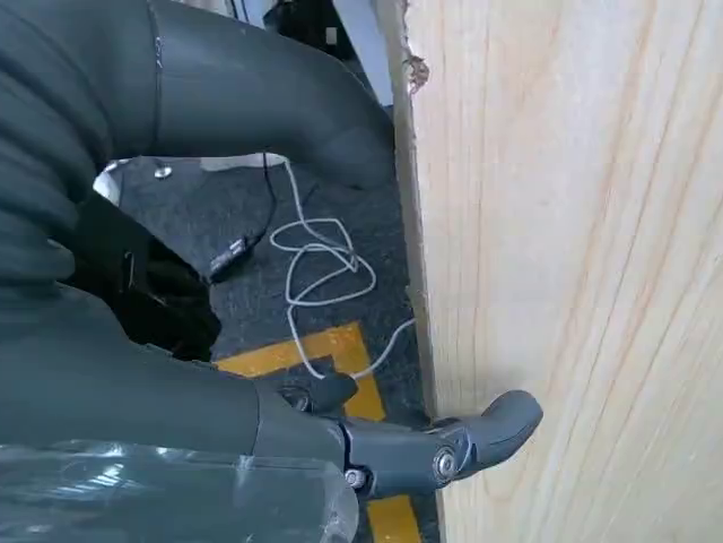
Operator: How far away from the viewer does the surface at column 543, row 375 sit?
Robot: 166 millimetres
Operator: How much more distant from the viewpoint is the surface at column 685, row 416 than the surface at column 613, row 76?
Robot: 129 millimetres
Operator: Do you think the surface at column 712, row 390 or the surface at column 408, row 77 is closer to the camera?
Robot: The surface at column 408, row 77
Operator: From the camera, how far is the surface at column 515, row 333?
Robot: 146 millimetres
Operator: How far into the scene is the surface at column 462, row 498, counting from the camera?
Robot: 215 millimetres
